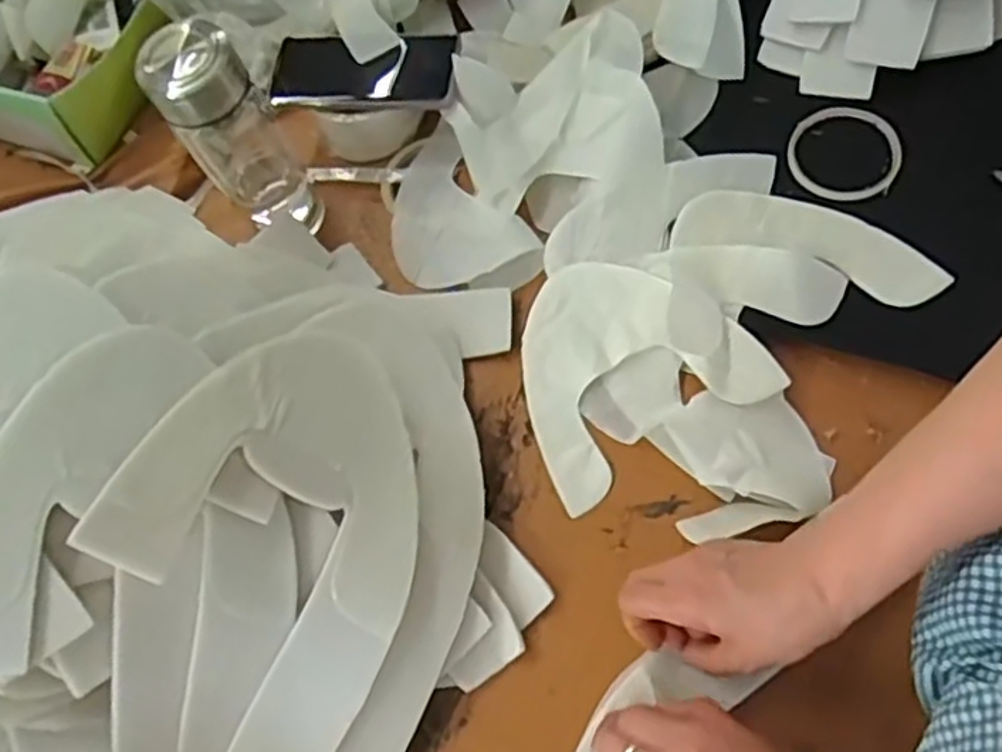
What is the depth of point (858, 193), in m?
0.651
